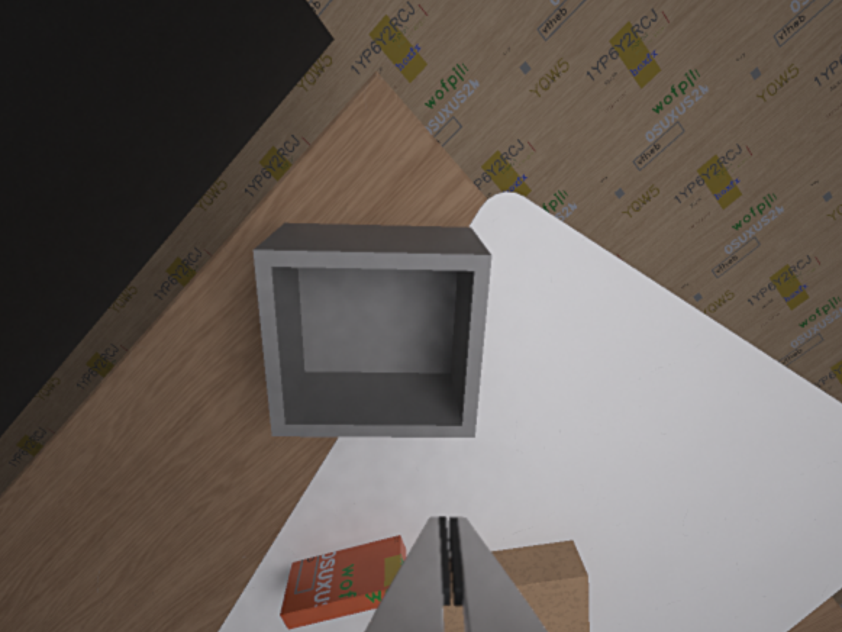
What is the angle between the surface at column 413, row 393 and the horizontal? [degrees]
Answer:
90
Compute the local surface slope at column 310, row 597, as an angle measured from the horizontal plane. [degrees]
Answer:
90
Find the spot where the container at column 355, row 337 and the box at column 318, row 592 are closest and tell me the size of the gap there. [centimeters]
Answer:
13.8
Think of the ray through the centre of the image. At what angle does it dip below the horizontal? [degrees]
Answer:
70
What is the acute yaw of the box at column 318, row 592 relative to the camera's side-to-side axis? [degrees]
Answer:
17
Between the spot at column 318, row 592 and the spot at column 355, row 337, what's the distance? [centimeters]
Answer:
19.5
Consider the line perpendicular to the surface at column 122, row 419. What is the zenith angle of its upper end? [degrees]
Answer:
0
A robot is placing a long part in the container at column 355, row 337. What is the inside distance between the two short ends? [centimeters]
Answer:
9.6
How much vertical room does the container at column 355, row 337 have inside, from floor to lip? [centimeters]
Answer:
6.6
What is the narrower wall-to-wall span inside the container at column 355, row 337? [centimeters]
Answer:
8.6
